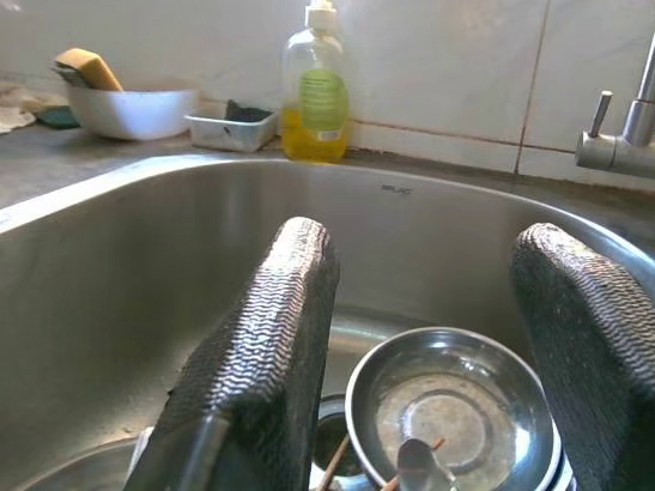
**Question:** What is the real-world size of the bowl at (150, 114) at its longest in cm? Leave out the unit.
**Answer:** 11.9

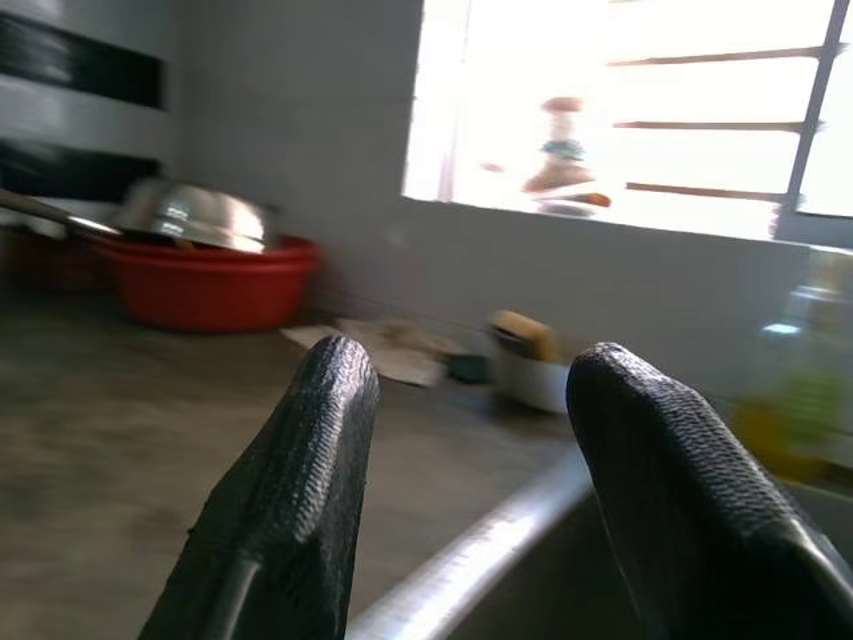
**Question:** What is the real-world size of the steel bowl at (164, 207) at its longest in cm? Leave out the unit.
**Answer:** 19.7

